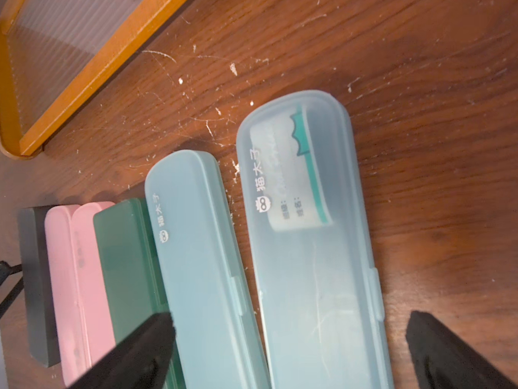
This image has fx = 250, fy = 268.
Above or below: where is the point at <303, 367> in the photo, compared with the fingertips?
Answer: below
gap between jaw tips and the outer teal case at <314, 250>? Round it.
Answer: about 0.06 meters
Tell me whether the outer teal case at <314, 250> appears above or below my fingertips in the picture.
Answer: above
